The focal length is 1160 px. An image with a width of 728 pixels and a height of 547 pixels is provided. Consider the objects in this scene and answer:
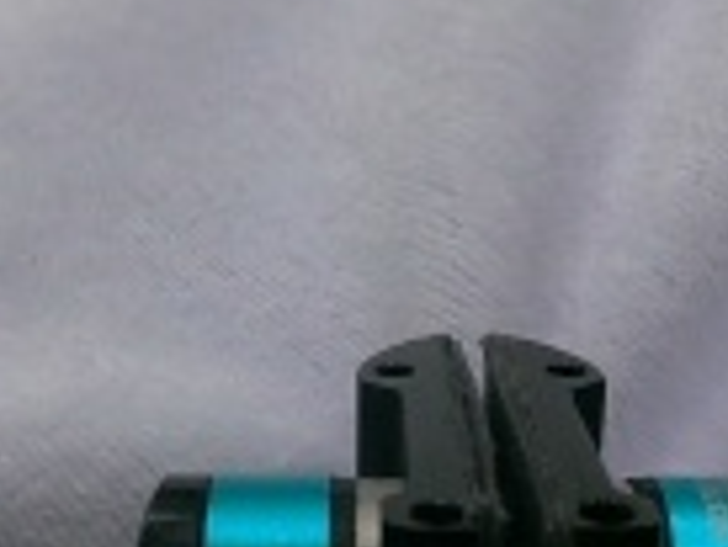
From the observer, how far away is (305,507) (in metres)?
0.084

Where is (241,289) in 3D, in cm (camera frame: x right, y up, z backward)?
(-1.4, -0.2, -13.2)

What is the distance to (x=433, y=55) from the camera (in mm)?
160

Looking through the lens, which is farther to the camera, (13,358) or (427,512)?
(13,358)

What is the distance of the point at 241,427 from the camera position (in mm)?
116

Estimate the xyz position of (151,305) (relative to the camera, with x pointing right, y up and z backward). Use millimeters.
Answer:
(-24, -4, -129)

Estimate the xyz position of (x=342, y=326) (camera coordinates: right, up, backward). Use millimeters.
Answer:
(-2, -6, -128)

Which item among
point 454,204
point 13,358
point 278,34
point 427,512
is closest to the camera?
point 427,512

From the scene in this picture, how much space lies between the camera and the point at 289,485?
8.6 centimetres

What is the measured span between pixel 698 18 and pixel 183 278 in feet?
0.275

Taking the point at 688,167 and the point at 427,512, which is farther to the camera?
the point at 688,167

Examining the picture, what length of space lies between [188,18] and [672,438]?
0.088 m

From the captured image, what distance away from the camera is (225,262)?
0.135 m

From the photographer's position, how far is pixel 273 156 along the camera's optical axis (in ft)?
0.484

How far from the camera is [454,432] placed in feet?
0.293

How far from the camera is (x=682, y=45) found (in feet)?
0.535

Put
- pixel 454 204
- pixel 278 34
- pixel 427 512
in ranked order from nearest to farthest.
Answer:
pixel 427 512 → pixel 454 204 → pixel 278 34

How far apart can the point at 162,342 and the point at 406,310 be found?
27 mm

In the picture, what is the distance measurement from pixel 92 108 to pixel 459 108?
4.8 cm

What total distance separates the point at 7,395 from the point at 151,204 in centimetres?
3.5

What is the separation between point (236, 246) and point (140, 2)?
0.156ft

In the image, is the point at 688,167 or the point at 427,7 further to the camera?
the point at 427,7

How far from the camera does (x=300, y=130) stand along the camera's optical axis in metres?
0.151
